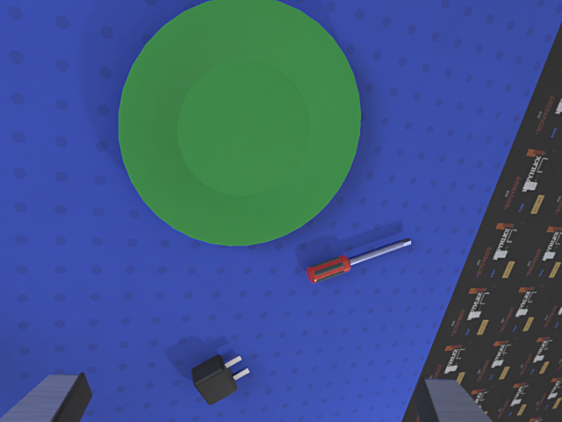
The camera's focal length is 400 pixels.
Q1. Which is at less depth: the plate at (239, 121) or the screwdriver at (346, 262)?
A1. plate

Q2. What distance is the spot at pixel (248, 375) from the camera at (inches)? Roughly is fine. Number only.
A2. 18

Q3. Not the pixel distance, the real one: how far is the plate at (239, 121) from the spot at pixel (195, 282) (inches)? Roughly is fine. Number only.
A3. 6

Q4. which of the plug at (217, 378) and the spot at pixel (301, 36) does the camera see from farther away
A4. plug at (217, 378)

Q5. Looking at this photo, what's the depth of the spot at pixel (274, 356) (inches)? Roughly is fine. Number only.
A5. 18

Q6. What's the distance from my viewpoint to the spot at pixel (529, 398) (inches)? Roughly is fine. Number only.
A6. 79

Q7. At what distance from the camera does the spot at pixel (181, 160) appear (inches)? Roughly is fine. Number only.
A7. 13

